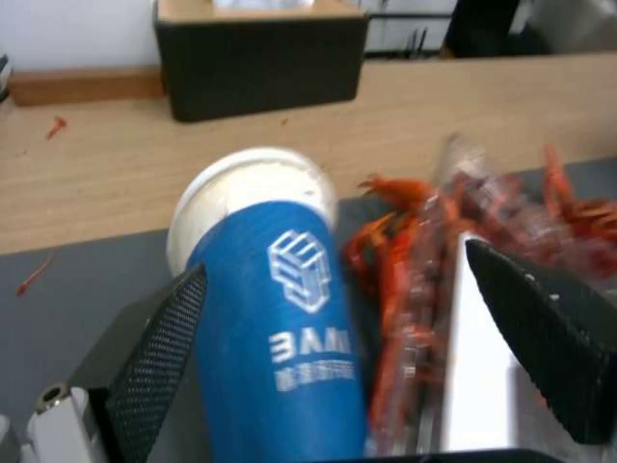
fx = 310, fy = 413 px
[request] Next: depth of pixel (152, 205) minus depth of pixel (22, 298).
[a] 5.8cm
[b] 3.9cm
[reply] a
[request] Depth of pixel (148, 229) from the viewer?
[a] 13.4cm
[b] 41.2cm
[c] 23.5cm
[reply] c
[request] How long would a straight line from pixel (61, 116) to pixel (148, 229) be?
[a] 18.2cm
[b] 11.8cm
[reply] a
